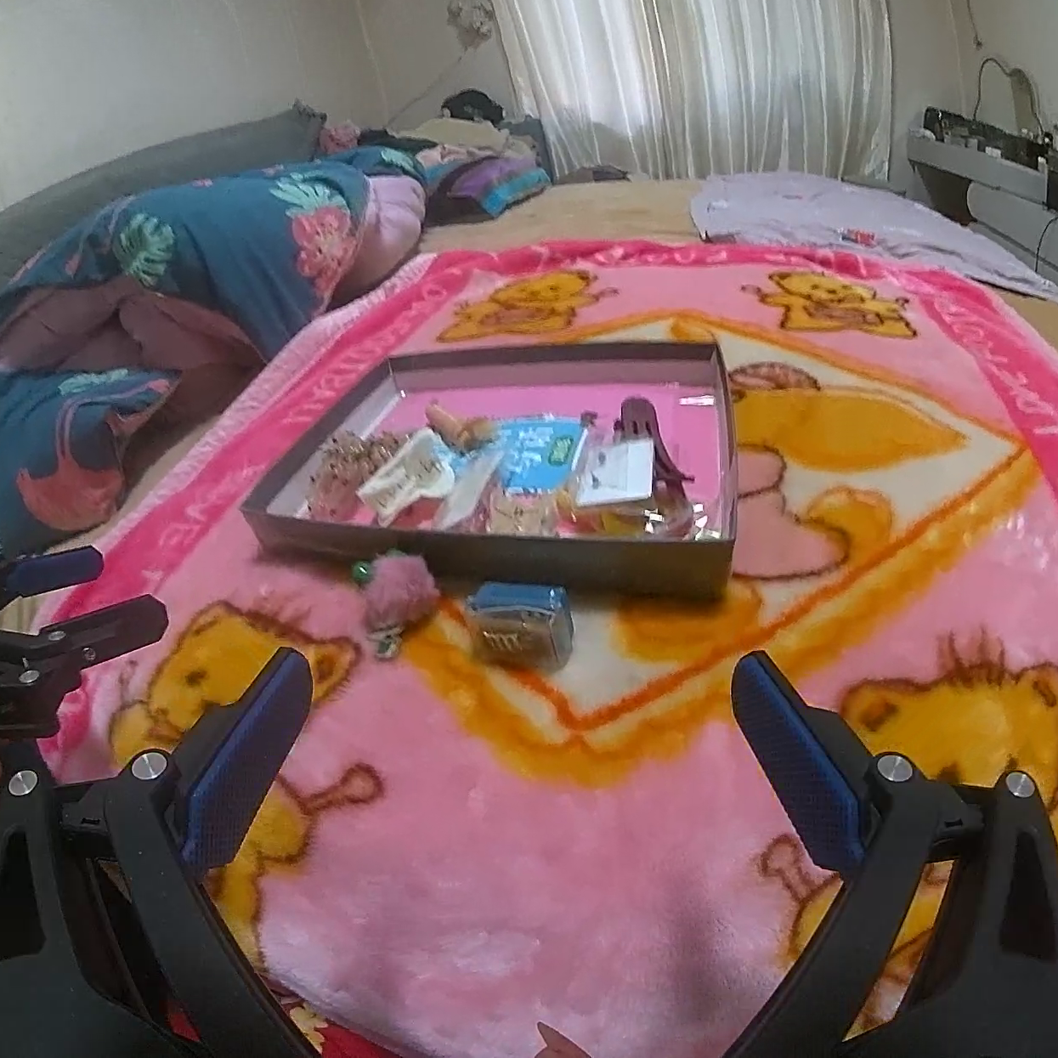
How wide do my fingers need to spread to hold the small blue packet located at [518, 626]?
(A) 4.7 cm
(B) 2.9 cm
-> A
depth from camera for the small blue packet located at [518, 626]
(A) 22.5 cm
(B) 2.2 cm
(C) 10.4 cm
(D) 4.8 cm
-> A
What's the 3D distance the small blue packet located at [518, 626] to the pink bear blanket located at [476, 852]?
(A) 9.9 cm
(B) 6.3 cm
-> A
